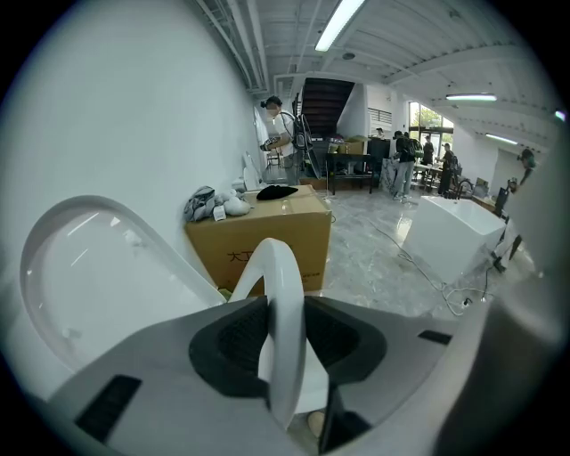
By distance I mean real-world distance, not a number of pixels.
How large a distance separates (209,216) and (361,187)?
382.1cm

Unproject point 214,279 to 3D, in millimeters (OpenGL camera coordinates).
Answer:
(-545, -387, -933)

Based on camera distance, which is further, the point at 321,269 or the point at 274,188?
the point at 274,188

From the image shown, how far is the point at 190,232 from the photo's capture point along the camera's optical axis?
712mm

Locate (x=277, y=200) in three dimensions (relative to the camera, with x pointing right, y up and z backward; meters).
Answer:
(-0.053, 0.196, -0.918)

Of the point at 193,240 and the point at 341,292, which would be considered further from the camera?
the point at 341,292

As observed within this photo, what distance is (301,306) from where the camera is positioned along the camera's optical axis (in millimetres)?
102

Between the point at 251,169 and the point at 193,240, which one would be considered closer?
the point at 193,240

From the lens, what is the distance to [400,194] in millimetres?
2787

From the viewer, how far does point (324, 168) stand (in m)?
3.20

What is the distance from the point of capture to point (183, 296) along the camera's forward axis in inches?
13.09

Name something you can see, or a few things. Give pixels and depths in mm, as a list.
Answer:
- toilet seat (283, 293): 105 mm

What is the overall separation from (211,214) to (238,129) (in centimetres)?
194.9

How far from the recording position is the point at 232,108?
1546 millimetres

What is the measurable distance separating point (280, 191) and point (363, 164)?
3.37 m

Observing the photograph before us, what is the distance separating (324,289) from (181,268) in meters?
1.00

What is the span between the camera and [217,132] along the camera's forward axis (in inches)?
45.10

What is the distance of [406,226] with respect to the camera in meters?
1.65
